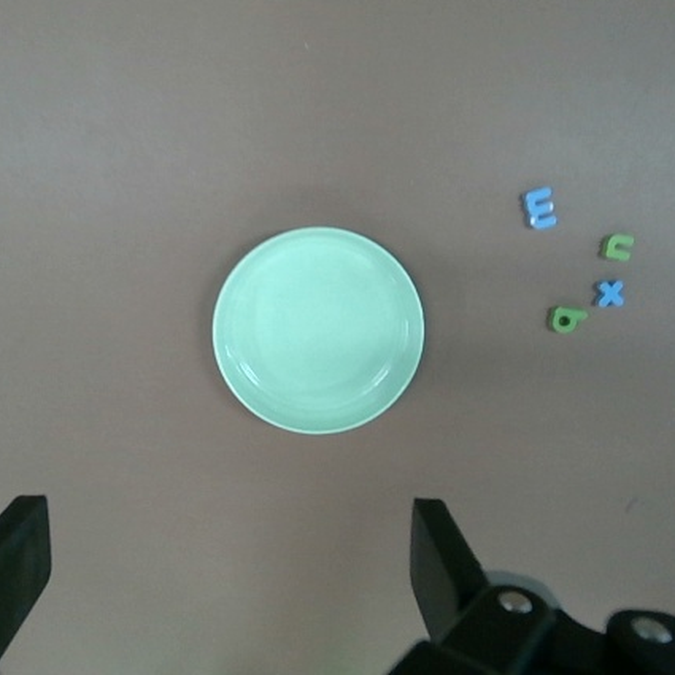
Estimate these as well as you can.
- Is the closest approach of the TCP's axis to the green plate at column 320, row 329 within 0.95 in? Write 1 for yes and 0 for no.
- 0
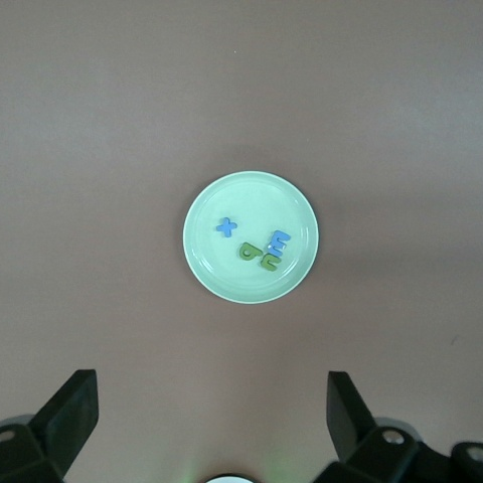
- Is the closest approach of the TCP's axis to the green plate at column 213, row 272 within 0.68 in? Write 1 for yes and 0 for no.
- 0
